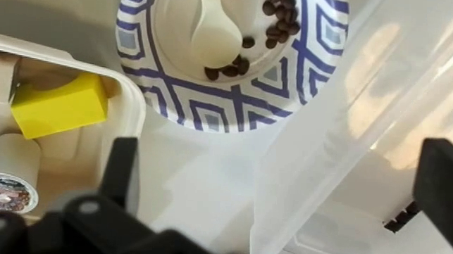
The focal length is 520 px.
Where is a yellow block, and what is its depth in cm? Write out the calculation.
Position in the image: (51, 111)
Opposite edges: (13, 115), (105, 93)
Apparent span = √((105 - 13)² + (115 - 93)²) = 95 px
True span ≈ 6.5 cm
Distance = focal length × true span / apparent span = 520 × 6.5 / 95 = 35.6 cm
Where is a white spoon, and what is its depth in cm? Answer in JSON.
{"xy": [217, 37], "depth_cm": 36.1}
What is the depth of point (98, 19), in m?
0.36
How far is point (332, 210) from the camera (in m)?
0.47
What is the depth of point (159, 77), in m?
0.36
